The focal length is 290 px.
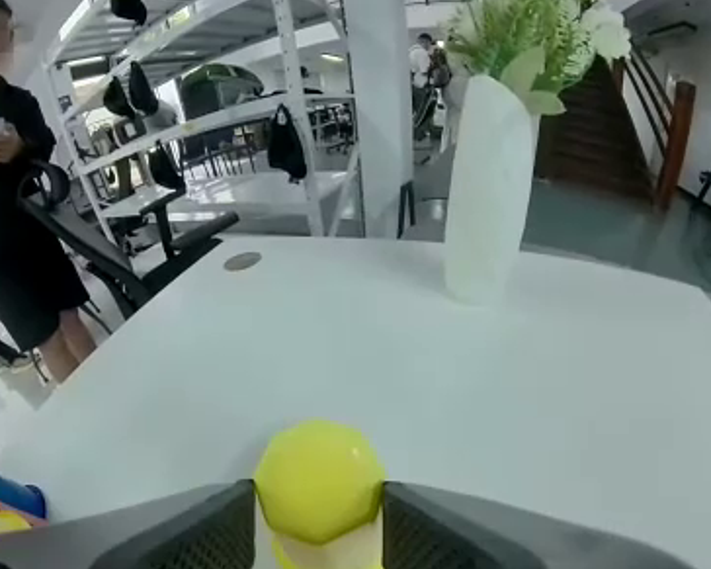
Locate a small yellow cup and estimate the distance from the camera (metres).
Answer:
(321, 489), 0.092 metres

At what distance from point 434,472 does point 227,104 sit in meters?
1.591

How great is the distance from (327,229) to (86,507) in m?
1.375

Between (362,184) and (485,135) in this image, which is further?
(362,184)

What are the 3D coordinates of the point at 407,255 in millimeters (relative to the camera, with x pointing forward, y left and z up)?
(406, -70, 40)

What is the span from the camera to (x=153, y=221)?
249.2 cm

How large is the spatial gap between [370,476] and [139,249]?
127.13 inches

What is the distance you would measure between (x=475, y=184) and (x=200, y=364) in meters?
0.298

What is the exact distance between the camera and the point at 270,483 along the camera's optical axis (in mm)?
92

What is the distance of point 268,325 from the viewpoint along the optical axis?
29.5 centimetres

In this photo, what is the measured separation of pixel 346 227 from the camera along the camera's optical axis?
6.082 ft

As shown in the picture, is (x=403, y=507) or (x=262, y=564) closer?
(x=403, y=507)

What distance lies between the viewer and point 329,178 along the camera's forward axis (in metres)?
1.531

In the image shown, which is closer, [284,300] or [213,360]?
[213,360]

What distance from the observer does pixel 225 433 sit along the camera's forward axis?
0.185 m

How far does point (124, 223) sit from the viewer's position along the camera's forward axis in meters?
2.259

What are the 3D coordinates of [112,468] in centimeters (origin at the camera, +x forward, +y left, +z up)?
(15.2, 18.6, -13.4)

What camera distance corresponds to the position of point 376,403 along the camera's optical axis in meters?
0.205
